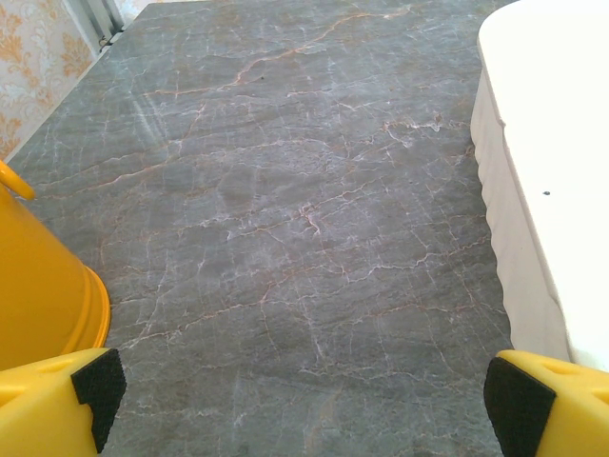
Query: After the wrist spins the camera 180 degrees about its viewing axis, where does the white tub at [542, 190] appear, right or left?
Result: Left
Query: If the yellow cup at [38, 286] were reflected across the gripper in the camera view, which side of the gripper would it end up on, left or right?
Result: Right
